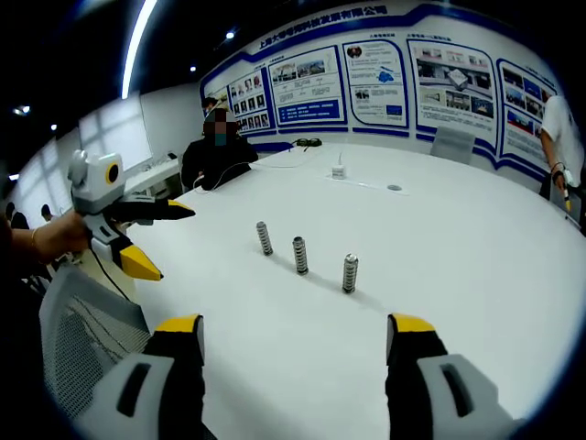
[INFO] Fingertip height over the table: 0.08 m
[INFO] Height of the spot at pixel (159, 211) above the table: 0.12 m
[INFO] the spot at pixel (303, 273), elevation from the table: 0.00 m
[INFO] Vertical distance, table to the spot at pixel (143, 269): 0.12 m
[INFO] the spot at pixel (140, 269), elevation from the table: 0.12 m
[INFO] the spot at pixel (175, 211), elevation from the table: 0.11 m
